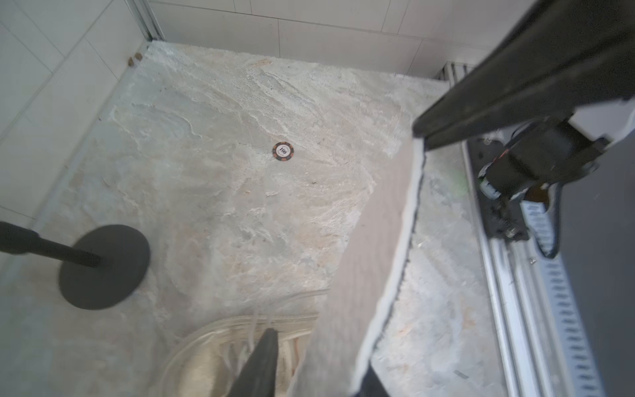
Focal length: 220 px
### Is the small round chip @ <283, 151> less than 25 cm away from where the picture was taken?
no

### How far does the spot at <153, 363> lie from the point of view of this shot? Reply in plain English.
Close to 27.9 cm.

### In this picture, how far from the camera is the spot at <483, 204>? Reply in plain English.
The camera is 38.9 cm from the spot at <483, 204>.

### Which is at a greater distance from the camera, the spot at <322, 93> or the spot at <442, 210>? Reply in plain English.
The spot at <322, 93> is further.

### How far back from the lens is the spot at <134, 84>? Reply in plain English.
It's 45.2 cm away.

